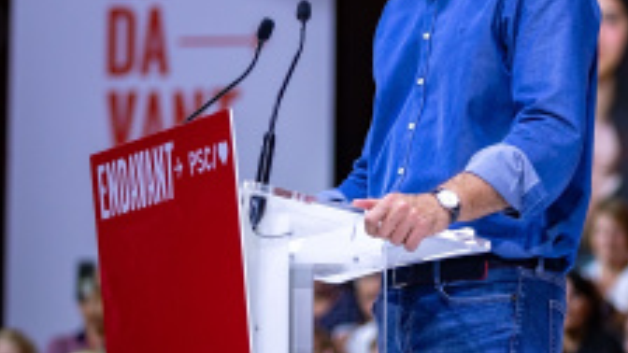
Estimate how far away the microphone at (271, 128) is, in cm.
406.0
